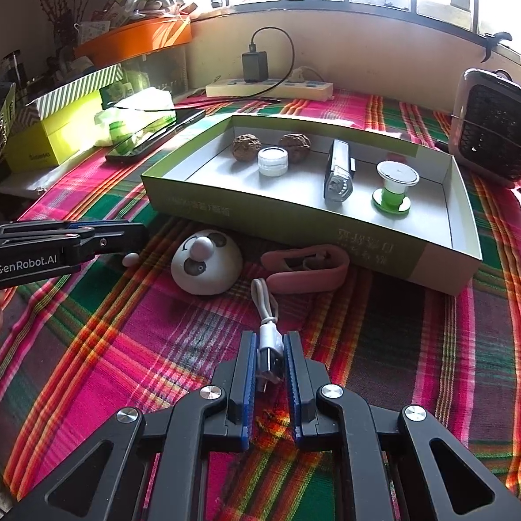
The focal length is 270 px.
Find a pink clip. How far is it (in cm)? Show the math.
Location: (318, 268)
Edge pixels: (271, 274), (348, 264)
Span in pixels = sqrt((348 - 271)^2 + (274 - 264)^2) = 78 px
Real span ≈ 4.4 cm
Depth = focal length * real span / span in pixels = 270 * 4.4 / 78 = 15.2 cm
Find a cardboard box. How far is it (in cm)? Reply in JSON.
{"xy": [439, 252], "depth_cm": 12.8}
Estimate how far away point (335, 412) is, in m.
0.070
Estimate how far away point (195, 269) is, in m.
0.151
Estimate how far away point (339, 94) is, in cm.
45.5
